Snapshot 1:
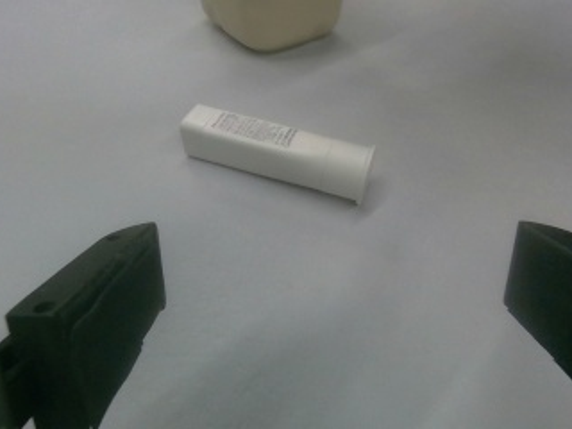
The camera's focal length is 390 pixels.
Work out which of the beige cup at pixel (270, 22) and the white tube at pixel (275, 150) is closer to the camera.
white tube
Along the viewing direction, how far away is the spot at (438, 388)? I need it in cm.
12.8
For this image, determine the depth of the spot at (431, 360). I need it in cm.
13.4
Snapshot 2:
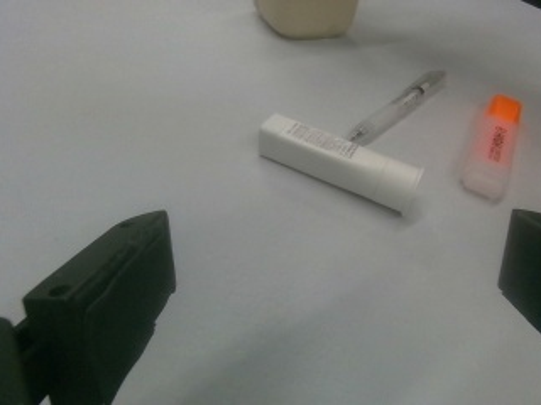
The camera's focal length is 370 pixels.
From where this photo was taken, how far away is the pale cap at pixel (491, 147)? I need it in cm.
21.7
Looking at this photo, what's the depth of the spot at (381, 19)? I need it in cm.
39.0
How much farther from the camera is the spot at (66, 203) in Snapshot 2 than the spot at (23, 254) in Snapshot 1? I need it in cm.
2.4
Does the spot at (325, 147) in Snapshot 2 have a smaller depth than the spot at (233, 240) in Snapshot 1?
no
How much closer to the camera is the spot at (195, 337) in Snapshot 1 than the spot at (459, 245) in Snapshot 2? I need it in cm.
4.3
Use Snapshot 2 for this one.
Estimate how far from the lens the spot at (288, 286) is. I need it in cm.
15.6
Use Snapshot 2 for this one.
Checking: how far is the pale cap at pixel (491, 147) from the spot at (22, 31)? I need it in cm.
34.0
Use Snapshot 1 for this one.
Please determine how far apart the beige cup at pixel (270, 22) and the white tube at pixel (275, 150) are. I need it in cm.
11.3
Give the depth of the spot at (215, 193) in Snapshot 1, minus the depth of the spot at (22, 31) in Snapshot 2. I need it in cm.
-10.7
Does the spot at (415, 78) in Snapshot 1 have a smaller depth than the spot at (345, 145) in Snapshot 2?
no
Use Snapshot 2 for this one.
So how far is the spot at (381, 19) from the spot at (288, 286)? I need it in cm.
35.0
